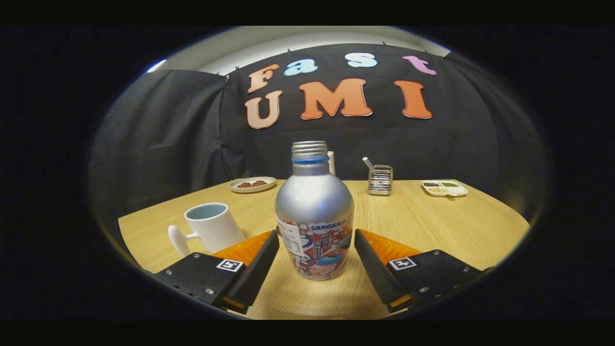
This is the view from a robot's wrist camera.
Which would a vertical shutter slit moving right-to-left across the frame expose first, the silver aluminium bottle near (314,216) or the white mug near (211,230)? the silver aluminium bottle
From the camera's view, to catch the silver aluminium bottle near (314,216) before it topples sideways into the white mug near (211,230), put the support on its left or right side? left
